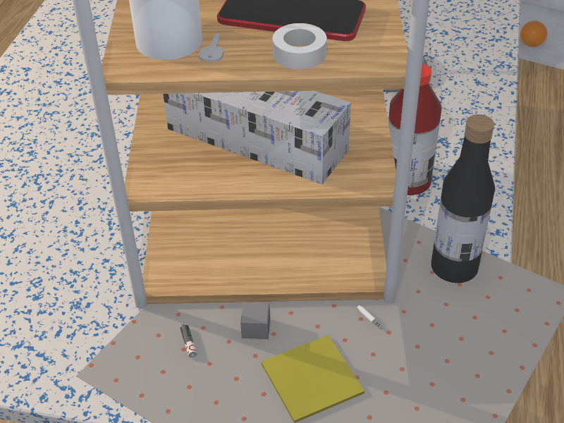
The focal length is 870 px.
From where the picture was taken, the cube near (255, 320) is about 101.6 cm away.
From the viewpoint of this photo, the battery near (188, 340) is 102.3 cm away.
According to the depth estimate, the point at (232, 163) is 100.1 cm from the camera.
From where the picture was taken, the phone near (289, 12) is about 91.8 cm away.
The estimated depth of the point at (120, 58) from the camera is 87.6 cm.
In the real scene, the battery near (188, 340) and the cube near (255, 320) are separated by 8.3 cm, point to point.
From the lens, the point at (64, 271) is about 112.0 cm away.
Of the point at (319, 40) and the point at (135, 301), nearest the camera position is the point at (319, 40).
